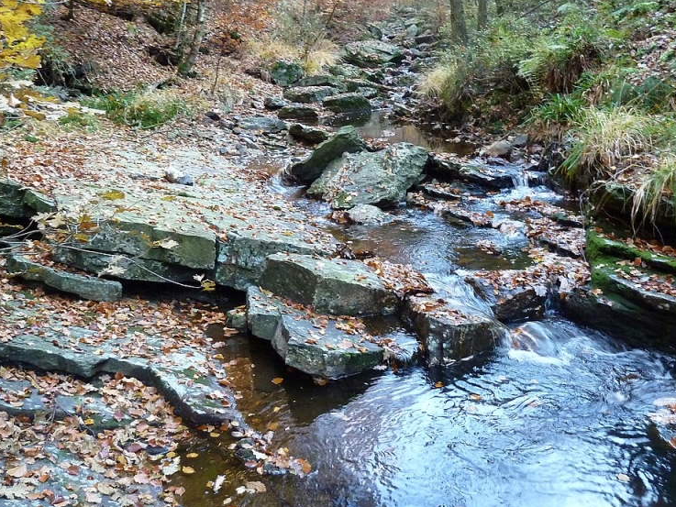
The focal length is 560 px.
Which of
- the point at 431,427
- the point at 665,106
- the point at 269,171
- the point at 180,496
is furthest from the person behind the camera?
the point at 269,171

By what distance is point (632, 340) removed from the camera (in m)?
6.00

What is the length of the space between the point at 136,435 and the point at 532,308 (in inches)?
174

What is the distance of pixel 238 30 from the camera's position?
1728 cm

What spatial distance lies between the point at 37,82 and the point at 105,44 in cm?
314

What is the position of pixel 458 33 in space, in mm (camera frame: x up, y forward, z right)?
(5943, 14852, 3242)

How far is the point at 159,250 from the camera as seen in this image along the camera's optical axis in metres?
6.03

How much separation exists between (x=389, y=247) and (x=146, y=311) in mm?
3564

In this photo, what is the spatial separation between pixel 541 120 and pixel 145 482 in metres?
10.1

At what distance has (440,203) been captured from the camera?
9.94 m

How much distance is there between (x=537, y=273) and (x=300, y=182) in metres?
5.42

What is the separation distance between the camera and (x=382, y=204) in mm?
9705

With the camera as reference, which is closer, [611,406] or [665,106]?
[611,406]

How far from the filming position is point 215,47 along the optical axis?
17.9m

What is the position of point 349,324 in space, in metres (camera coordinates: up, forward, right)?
(-0.75, 5.99, 0.12)

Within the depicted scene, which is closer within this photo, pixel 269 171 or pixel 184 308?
pixel 184 308

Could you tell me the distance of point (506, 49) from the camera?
1290cm

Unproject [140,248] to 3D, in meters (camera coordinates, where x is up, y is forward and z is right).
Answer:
(0.05, 6.02, -2.10)

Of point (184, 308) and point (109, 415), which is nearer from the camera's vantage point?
point (109, 415)

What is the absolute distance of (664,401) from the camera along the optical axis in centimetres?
513

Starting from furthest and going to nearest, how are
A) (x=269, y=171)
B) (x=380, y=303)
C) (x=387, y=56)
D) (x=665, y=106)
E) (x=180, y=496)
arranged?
(x=387, y=56)
(x=269, y=171)
(x=665, y=106)
(x=380, y=303)
(x=180, y=496)

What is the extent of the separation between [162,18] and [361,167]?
10.3 m

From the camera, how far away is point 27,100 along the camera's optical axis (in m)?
2.87
